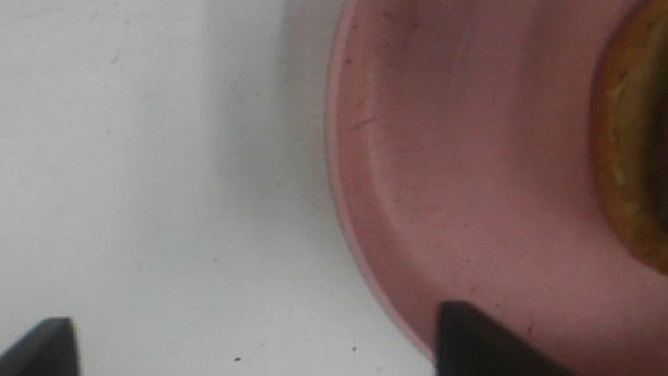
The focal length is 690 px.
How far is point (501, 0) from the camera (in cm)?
21.7
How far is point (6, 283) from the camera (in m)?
0.23
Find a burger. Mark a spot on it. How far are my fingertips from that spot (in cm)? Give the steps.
Where the fingertips would meet: at (245, 360), depth ≈ 12.0 cm
Burger: at (640, 137), depth ≈ 20.4 cm
Forward = object depth - fingertip depth = 20.4 - 12.0 = 8.4 cm
Right of the fingertips ≈ 11.5 cm
Down from the fingertips ≈ -4.4 cm
Straight-line distance = √(forward² + right² + down²) = √(8.4² + 11.5² + (-4.4)²) = 14.9 cm
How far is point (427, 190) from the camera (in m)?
0.23
